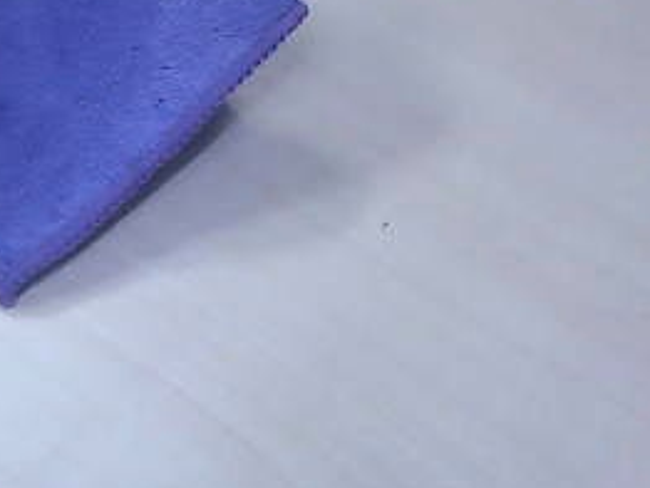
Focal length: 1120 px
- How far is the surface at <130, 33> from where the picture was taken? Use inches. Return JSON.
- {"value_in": 11.5}
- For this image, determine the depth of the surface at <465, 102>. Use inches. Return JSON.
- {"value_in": 14.0}
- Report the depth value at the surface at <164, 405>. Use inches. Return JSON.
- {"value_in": 10.8}
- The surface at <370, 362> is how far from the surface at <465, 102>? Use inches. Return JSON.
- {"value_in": 4.1}
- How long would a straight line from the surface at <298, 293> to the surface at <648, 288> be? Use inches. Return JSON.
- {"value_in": 3.7}
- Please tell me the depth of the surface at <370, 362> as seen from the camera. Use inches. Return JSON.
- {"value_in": 11.5}
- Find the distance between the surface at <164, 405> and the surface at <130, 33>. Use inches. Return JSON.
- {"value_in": 3.8}
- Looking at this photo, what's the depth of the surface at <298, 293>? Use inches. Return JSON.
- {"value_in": 11.9}
